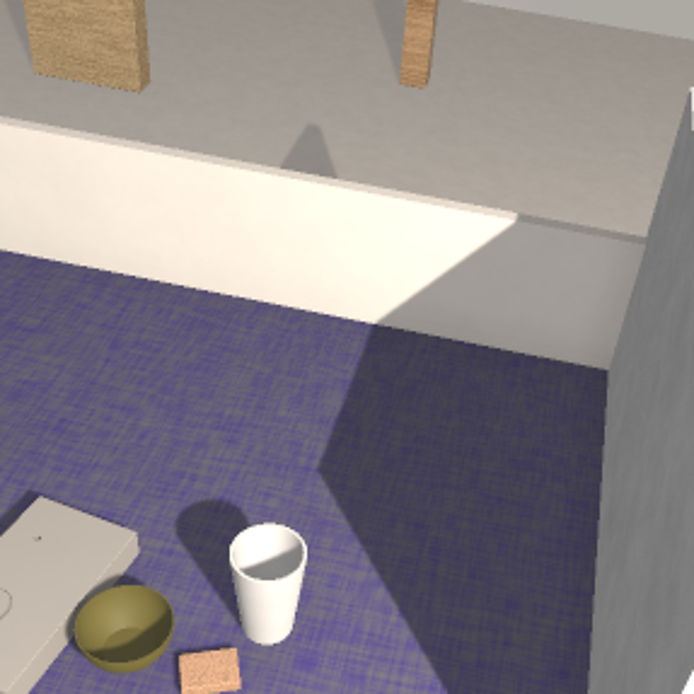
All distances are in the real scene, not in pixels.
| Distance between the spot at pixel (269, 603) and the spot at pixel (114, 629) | 164 mm |
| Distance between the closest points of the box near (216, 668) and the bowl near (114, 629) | 14 mm |
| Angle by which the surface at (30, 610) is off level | 0 deg |
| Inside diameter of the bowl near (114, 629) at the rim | 87 mm |
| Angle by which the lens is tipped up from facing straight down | 53 deg |
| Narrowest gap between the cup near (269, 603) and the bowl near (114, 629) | 60 mm |
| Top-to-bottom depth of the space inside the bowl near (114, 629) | 39 mm |
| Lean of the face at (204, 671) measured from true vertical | 90 deg |
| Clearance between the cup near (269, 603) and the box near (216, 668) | 21 mm |
